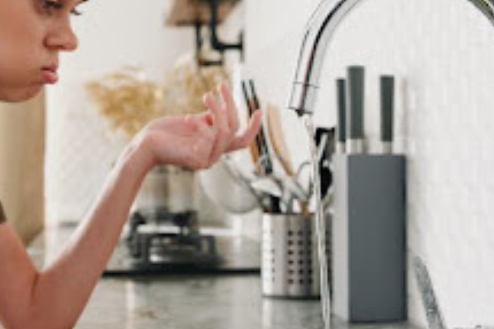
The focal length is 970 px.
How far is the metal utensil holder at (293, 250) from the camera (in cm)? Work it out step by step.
Endpoints: (290, 213), (290, 299)
Physical size ≈ 12.9 cm
Size in pixels = 299 − 213 = 86 px
Distance from the camera = focal length × physical size / size in pixels = 970 × 12.9 / 86 = 145.5 cm
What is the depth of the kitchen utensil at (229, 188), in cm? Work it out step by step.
Endpoints: (217, 161), (249, 212)
Physical size ≈ 11.7 cm
Size in pixels = √((249 − 217)² + (212 − 161)²) = 60 px
Distance from the camera = focal length × physical size / size in pixels = 970 × 11.7 / 60 = 189.2 cm
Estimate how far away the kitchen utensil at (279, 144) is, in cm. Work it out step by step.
Endpoints: (269, 103), (288, 175)
Physical size ≈ 12.5 cm
Size in pixels = √((288 − 269)² + (175 − 103)²) = 74 px
Distance from the camera = focal length × physical size / size in pixels = 970 × 12.5 / 74 = 163.9 cm
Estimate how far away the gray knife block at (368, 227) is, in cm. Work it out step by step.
Endpoints: (369, 153), (368, 322)
Physical size ≈ 21.2 cm
Size in pixels = √((369 − 368)² + (322 − 153)²) = 169 px
Distance from the camera = focal length × physical size / size in pixels = 970 × 21.2 / 169 = 121.7 cm
